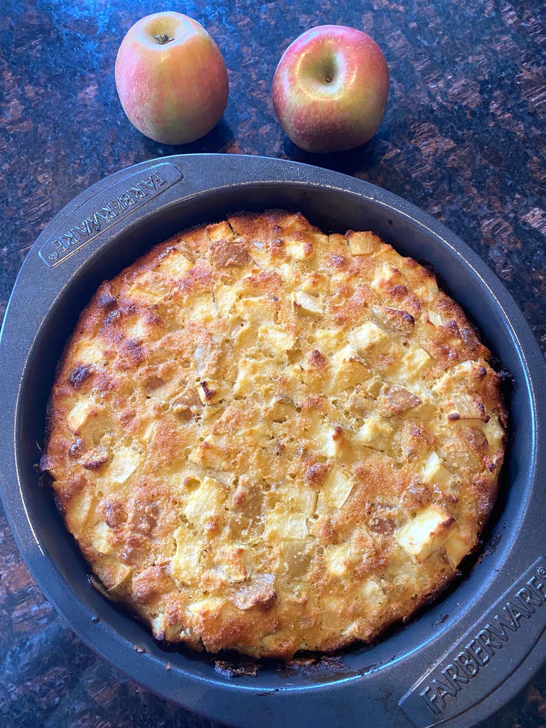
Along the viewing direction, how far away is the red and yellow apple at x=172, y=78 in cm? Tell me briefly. Depth: 45.5 centimetres.
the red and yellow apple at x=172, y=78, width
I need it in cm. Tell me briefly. Around 7.3 centimetres, I'd say.
